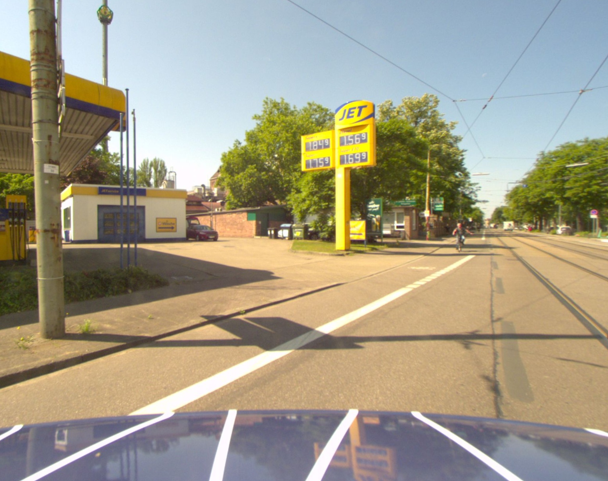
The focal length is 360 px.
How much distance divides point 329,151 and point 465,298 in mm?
12759

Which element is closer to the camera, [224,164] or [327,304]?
[327,304]

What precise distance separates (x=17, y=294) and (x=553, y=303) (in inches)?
428

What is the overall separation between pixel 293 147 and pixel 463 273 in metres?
34.6

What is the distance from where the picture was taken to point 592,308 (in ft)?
28.0

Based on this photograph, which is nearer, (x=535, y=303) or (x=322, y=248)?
(x=535, y=303)

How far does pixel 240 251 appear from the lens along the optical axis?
20.9 m

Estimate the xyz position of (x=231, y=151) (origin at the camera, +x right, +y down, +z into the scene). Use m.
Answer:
(-8.84, -10.38, 40.86)

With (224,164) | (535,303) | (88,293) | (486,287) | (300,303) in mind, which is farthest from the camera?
(224,164)

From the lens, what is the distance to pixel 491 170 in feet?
154

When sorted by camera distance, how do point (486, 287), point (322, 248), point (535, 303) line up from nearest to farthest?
1. point (535, 303)
2. point (486, 287)
3. point (322, 248)

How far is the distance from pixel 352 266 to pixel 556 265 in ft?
26.8

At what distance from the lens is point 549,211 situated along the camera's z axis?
8594 centimetres

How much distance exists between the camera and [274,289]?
380 inches

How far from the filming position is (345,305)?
8.33 meters

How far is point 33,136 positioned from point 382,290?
345 inches

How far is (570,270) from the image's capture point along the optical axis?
15.2 metres

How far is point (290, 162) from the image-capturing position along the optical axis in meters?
44.2

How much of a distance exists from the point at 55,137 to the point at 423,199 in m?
53.0

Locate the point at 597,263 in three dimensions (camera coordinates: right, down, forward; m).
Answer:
(11.73, 0.92, 17.62)

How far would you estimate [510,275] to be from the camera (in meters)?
13.7

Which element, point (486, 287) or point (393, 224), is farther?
point (393, 224)

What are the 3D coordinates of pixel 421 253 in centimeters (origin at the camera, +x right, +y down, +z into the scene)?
(639, 73, 2247)
